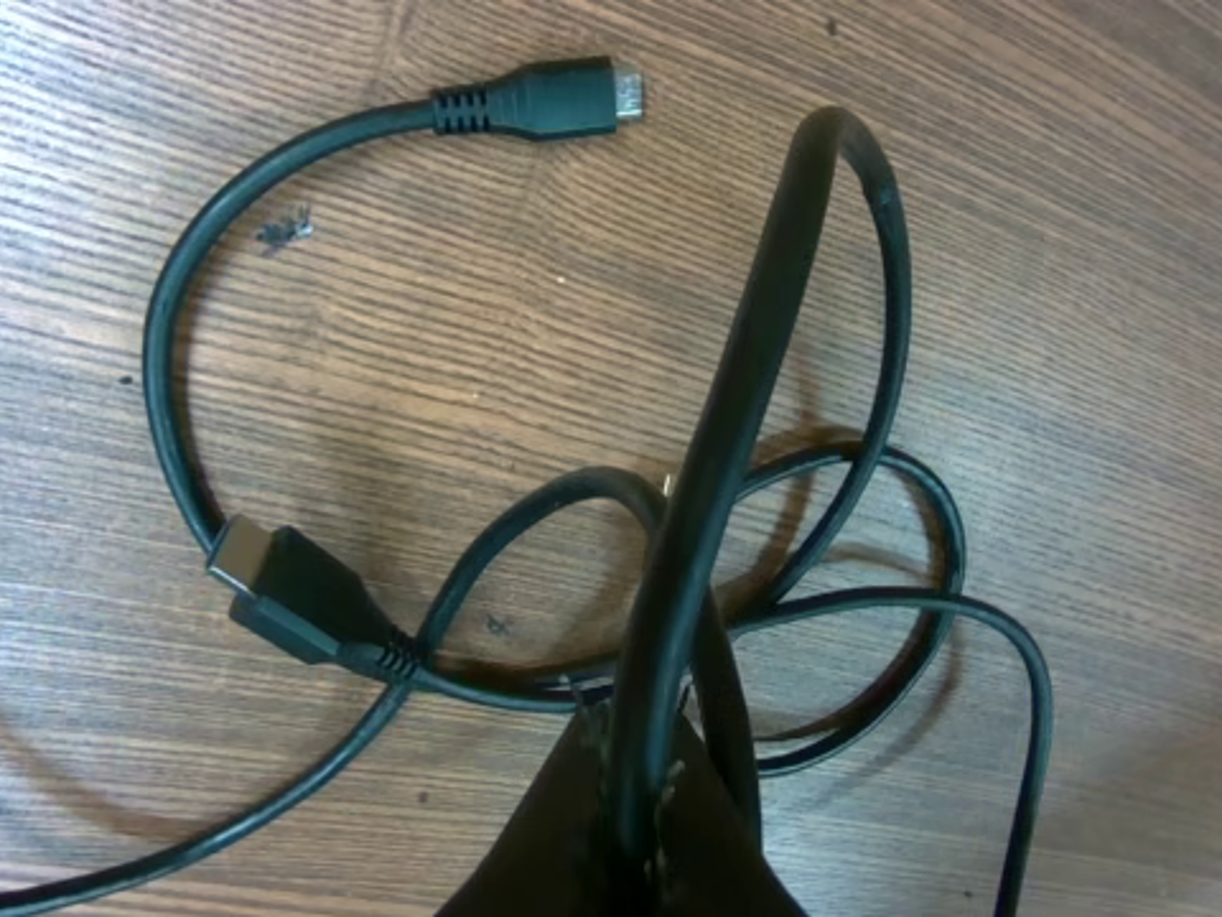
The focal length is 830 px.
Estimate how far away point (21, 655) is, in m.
0.18
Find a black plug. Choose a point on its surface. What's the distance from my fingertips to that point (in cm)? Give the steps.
Where the fingertips would meet: pixel (629, 753), depth: about 9.5 cm
Black plug: pixel (306, 607), depth: about 17.8 cm
Ahead = object depth - fingertip depth = 17.8 - 9.5 = 8.3 cm
Right of the fingertips: about -7.0 cm
Down from the fingertips: about -0.2 cm
Distance = sqrt(ahead^2 + right^2 + down^2) = sqrt(8.3^2 + (-7.0)^2 + (-0.2)^2) = 10.9 cm
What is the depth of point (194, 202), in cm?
16.6
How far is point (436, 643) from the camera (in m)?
0.20
